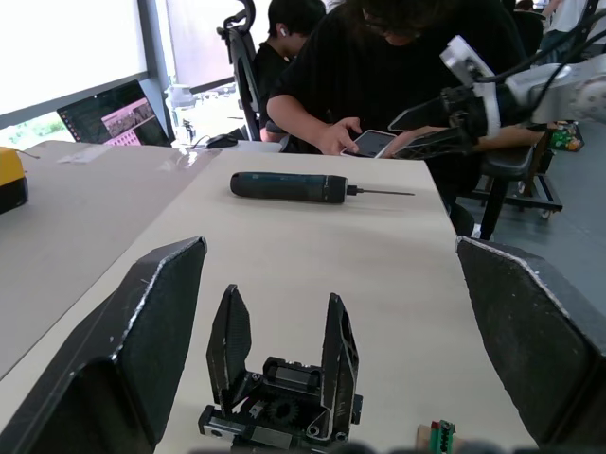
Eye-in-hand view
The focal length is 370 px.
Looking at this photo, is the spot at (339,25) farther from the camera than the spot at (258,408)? yes
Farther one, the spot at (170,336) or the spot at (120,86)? The more distant is the spot at (120,86).
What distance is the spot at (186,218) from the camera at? The depth is 503 millimetres.
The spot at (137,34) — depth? Approximately 1452 millimetres.
